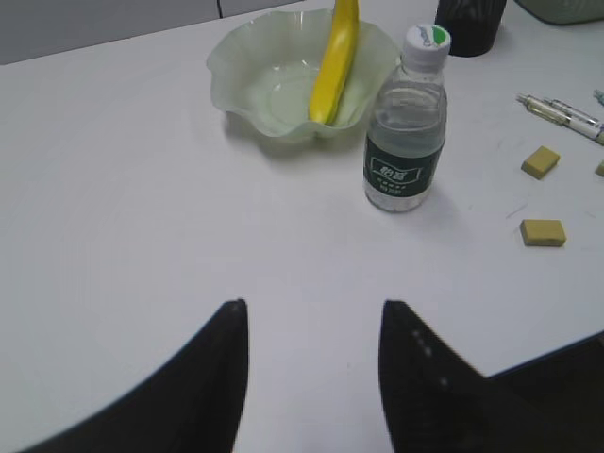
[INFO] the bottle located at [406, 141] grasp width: 0.059 m
